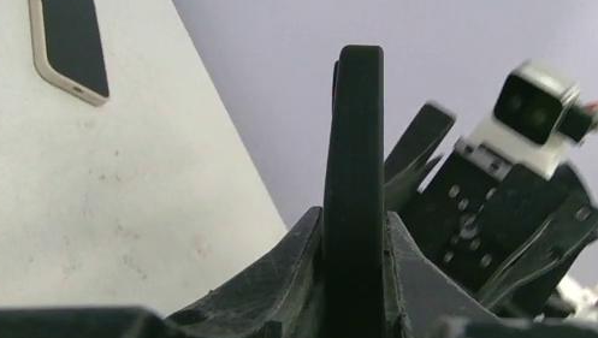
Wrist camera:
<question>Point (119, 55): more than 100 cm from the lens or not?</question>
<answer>no</answer>
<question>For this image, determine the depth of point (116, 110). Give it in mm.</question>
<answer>557</answer>
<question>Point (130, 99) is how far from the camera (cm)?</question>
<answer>59.1</answer>
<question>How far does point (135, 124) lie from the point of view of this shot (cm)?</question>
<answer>57.7</answer>
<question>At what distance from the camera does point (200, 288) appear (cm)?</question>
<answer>54.0</answer>
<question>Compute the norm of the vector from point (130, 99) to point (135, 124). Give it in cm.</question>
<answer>3.3</answer>
